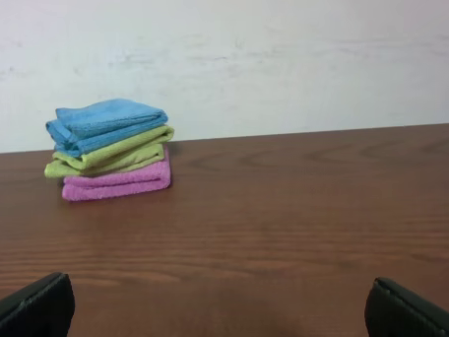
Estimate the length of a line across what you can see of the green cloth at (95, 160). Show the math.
True size ≈ 18.0 cm
Edge pixels: (44, 173), (162, 144)
Size in the image = √((162 - 44)² + (173 - 144)²) = 122 px
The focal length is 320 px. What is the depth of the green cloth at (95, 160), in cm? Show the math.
Depth = focal length · true size / size in the image = 320 · 18.0 / 122 = 47.2 cm
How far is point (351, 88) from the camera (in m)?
0.619
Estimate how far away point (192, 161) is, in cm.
55.5
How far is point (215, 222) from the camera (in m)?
0.402
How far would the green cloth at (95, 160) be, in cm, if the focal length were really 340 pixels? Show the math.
Depth = focal length · true size / size in the image = 340 · 18.0 / 122 = 50.2 cm
